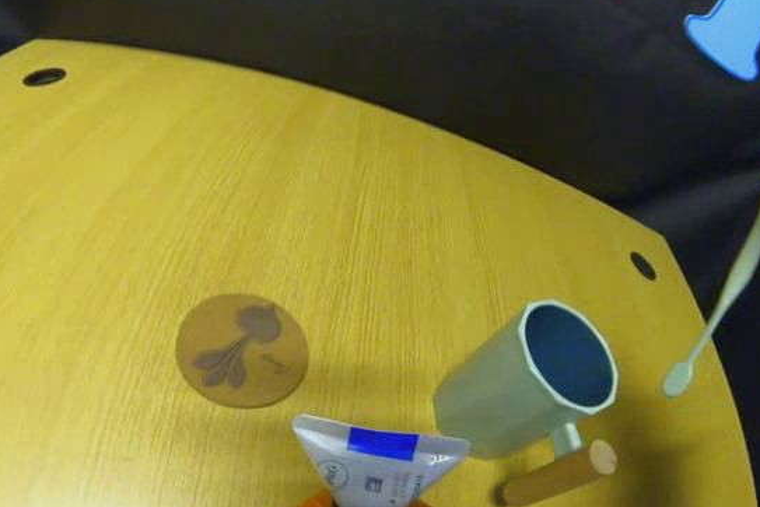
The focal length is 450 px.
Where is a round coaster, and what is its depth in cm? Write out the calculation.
Position in the image: (241, 343)
Edges: (175, 350), (307, 350)
Span in the image = 307 - 175 = 132 px
Actual span: about 8.4 cm
Depth = focal length * actual span / span in the image = 450 * 8.4 / 132 = 28.6 cm
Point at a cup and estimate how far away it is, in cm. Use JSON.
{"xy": [533, 381], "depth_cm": 21.2}
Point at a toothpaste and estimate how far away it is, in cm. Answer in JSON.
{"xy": [378, 465], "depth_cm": 11.5}
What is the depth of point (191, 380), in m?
0.243
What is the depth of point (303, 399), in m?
0.268
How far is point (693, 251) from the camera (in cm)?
69.4
